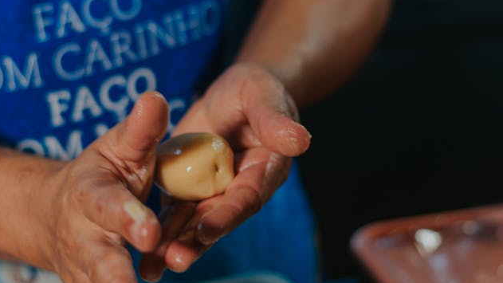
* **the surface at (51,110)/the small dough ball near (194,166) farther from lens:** The surface at (51,110)
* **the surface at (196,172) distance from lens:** 798 mm
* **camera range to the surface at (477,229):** 1019 mm
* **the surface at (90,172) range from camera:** 729 mm
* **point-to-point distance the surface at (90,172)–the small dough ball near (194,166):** 87 mm
